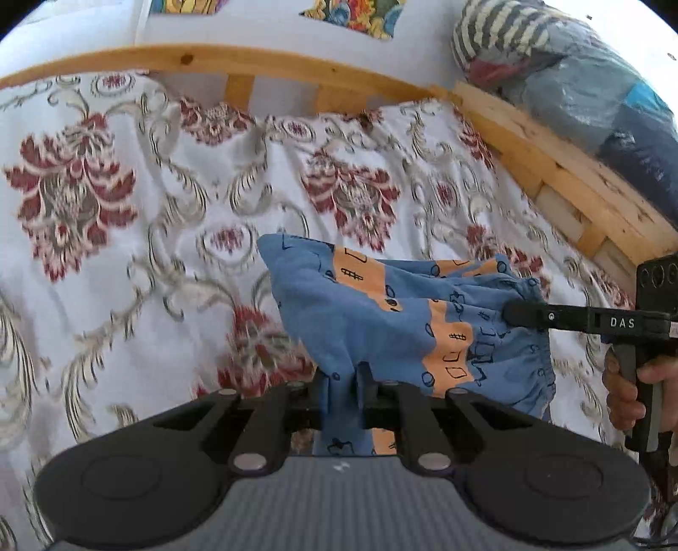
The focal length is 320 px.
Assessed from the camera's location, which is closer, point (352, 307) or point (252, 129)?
point (352, 307)

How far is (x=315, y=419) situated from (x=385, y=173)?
0.451 meters

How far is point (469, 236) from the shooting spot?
18.94 inches

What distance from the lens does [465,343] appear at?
18.6 cm

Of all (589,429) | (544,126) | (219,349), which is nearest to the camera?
(219,349)

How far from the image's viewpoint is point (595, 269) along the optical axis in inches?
17.55

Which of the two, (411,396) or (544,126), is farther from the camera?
(544,126)

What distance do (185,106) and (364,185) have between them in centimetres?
30.9

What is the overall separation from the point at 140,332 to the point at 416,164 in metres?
0.475

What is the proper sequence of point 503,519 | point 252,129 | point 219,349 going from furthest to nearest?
point 252,129, point 219,349, point 503,519

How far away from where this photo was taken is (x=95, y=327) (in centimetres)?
20.2

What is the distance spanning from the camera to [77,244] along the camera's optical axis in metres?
0.215

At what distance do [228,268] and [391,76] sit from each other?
665 millimetres

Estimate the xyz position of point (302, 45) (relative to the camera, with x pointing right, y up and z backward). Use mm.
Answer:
(-84, 510, -501)

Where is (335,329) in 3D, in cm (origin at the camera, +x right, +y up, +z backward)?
(-0.4, -1.7, -14.3)

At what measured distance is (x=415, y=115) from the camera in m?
0.568

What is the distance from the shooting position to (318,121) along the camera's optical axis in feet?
1.769

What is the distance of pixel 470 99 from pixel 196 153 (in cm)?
70.3

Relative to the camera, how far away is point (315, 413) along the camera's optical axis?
0.294 ft

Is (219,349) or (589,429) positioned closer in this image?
(219,349)

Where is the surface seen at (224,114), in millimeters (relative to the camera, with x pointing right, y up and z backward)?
(-187, 282, -418)

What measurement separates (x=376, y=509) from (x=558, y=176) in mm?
733

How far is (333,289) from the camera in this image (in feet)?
0.504
